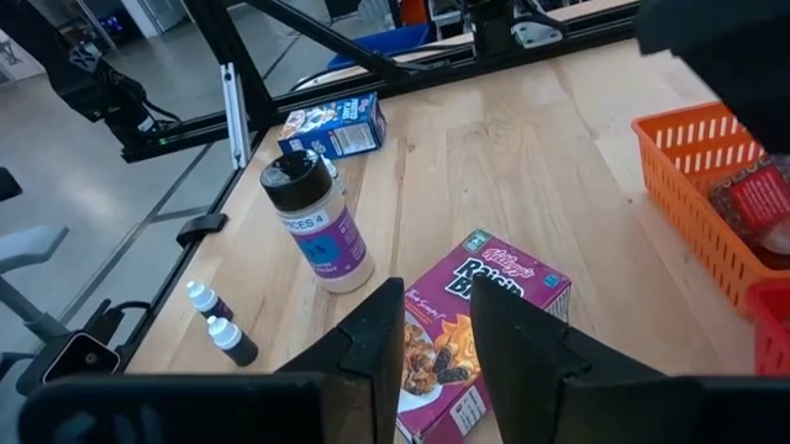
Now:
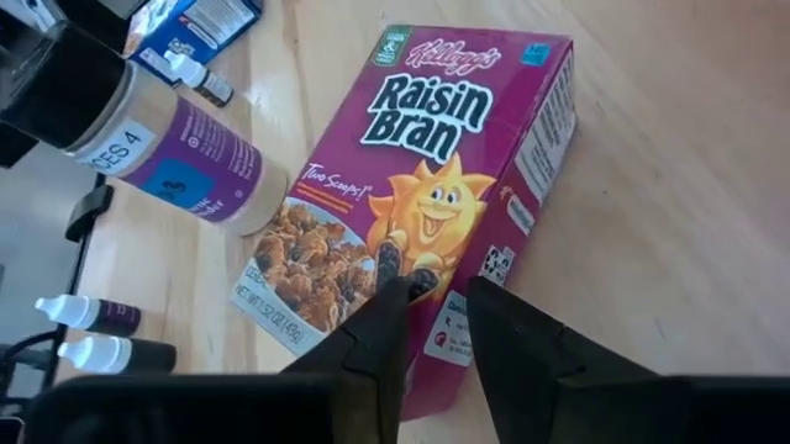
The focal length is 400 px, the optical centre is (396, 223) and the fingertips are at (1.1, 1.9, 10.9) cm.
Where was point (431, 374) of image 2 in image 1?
[447, 430]
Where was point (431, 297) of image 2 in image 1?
[462, 384]
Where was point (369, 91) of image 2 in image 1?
[457, 262]
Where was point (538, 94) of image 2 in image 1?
[547, 302]
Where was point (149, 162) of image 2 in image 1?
[318, 233]
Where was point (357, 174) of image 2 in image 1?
[438, 305]
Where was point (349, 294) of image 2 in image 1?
[416, 367]
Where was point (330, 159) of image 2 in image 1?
[424, 291]
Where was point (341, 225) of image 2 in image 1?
[421, 328]
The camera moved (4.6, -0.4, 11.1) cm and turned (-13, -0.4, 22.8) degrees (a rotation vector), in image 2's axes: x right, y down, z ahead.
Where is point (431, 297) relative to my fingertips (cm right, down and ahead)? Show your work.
Same point in image 1: (462, 384)
Lens distortion: small
Corrected for the turn = (462, 384) rotated by (13, 0.4, -22.8) degrees = (498, 252)
Shift in x = 498 - 431 = 67 px
Pixels from centre = 498 - 396 = 102 px
Depth = (focal length × move right - pixels from centre × move ahead) / shift = (400 × 4.6 - 102 × 11.1) / 67 = (1840 - 1132.2) / 67 = 707.8 / 67 = 10.6 cm
Right of the camera = (x - centre x) × depth / focal length = (431 - 396) × 10.6 / 400 = 0.9 cm
Down from the camera = (y - centre y) × depth / focal length = (297 - 223) × 10.6 / 400 = 2.0 cm
From the fingertips = (right, down, depth) - fingertips = (0.9, 2.0, 10.6) - (1.1, 1.9, 10.9) = (-0.2, 0.1, -0.3) cm
Between the fingers? yes
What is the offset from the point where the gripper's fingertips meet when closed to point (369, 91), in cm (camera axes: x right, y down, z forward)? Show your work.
Same point in image 1: (457, 262)
Lens distortion: small
Corrected for the turn = (457, 262) rotated by (13, 0.4, -22.8) degrees = (453, 146)
Shift in x = 453 - 369 = 84 px
Pixels from centre = 453 - 396 = 57 px
Depth = (focal length × move right - pixels from centre × move ahead) / shift = (400 × 4.6 - 57 × 11.1) / 84 = (1840 - 632.7) / 84 = 1207.3 / 84 = 14.4 cm
Right of the camera = (x - centre x) × depth / focal length = (369 - 396) × 14.4 / 400 = -1.0 cm
Down from the camera = (y - centre y) × depth / focal length = (91 - 223) × 14.4 / 400 = -4.8 cm
From the fingertips = (right, down, depth) - fingertips = (-1.0, -4.8, 14.4) - (1.1, 1.9, 10.9) = (-2.1, -6.7, 3.5) cm
Between the fingers? no
